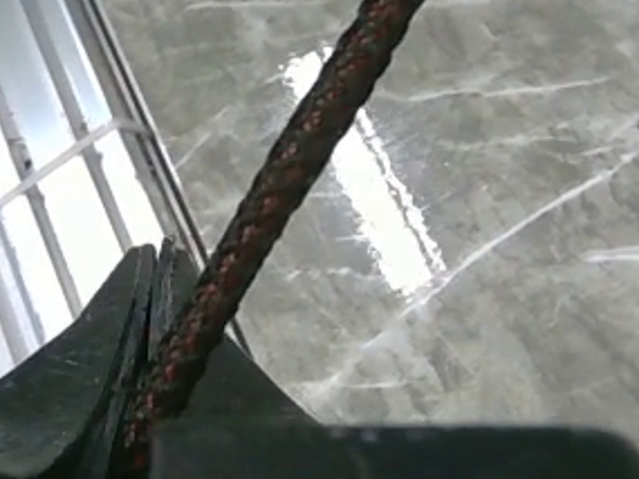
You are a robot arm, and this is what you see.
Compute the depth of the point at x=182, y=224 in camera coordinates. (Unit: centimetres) The camera is 30.2 cm from the point at x=182, y=224.
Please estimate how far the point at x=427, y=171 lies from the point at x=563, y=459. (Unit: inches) It comes to 9.5 in.
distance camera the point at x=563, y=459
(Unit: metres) It's 0.035 m away.
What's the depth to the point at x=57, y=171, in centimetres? Depth: 32.2 cm.
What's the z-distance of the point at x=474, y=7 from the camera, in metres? Around 0.270 m.
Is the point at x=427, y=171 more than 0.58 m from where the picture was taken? No
